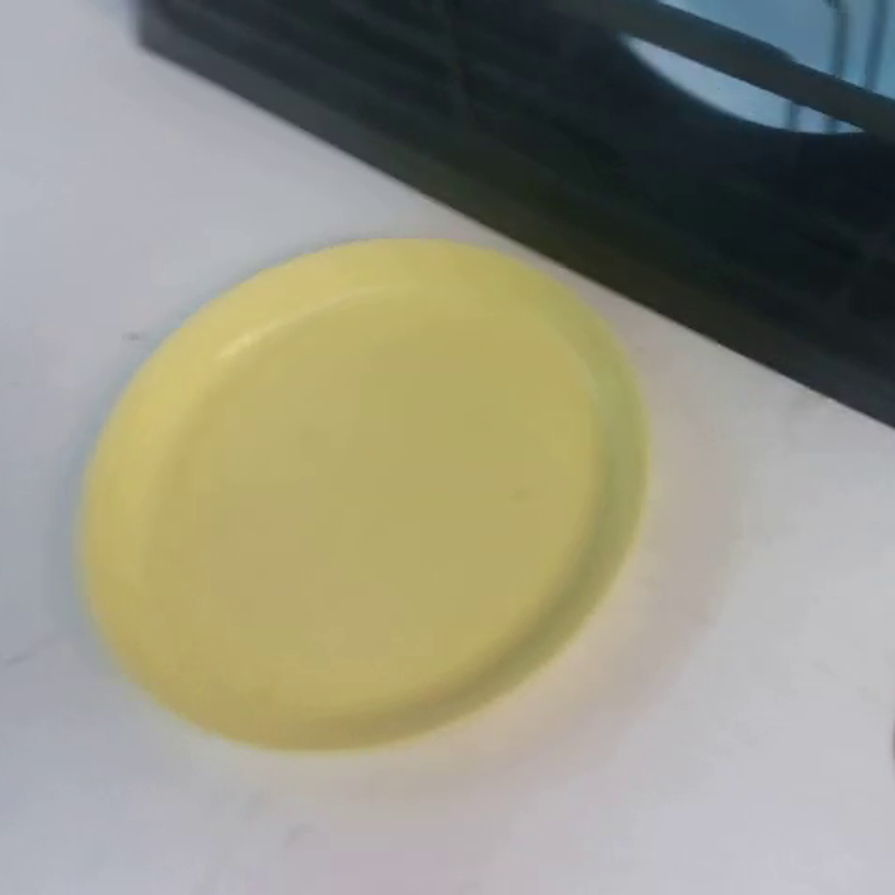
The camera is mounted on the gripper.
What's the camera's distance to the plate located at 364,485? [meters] 0.392 meters
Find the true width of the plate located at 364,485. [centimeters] 19.4 centimeters
